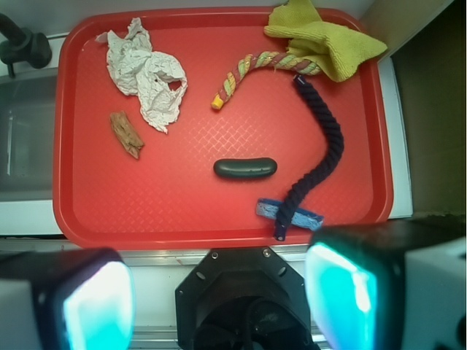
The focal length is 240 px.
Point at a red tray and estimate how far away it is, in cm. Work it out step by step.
Location: (87, 219)
Edge pixels: (55, 131), (318, 126)
Size in pixels = √((318 - 55)² + (131 - 126)²) = 263 px
Real size ≈ 32.9 cm
Depth = focal length × real size / size in pixels = 240 × 32.9 / 263 = 30.0 cm
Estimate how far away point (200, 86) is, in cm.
31.0
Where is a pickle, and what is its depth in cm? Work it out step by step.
Location: (246, 168)
Edge pixels: (214, 170), (276, 167)
Size in pixels = √((276 - 214)² + (170 - 167)²) = 62 px
Real size ≈ 7.4 cm
Depth = focal length × real size / size in pixels = 240 × 7.4 / 62 = 28.6 cm
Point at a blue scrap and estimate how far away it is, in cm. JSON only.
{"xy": [269, 210], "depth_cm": 27.8}
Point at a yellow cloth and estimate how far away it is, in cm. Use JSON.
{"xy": [328, 40], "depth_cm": 27.1}
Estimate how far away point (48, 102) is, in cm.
30.7
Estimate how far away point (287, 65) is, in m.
0.302
